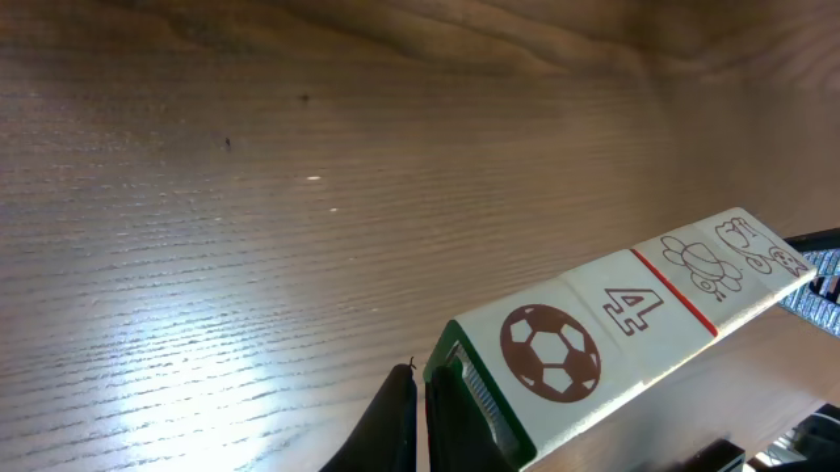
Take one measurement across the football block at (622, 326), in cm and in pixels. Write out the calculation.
Physical size ≈ 2.9 cm
Endpoints: (582, 266), (657, 379)
Size in the image = √((657 − 582)² + (379 − 266)²) = 136 px
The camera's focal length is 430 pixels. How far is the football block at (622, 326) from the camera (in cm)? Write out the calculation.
Depth = focal length × physical size / size in the image = 430 × 2.9 / 136 = 9.2 cm
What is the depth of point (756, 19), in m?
0.348
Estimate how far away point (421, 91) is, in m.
0.214
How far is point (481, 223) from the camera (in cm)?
25.0
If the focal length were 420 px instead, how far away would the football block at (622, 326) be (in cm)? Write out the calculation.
Depth = focal length × physical size / size in the image = 420 × 2.9 / 136 = 9.0 cm
